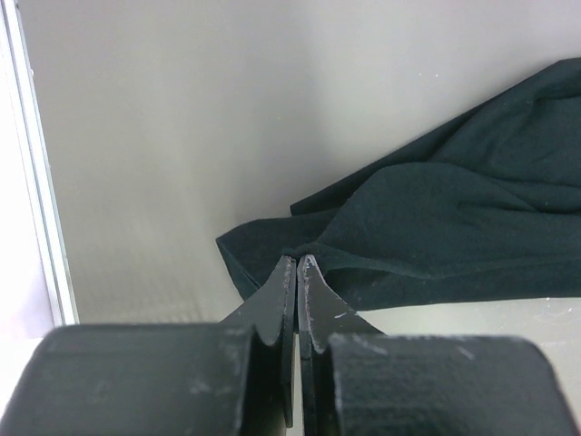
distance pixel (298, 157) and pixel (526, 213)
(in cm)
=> 20.3 cm.
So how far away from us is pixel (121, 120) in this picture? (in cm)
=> 34.8 cm.
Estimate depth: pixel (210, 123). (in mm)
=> 339 mm.
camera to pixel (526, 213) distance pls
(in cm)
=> 29.8 cm.
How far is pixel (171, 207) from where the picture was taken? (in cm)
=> 34.5 cm.
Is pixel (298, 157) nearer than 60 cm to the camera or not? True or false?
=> True.
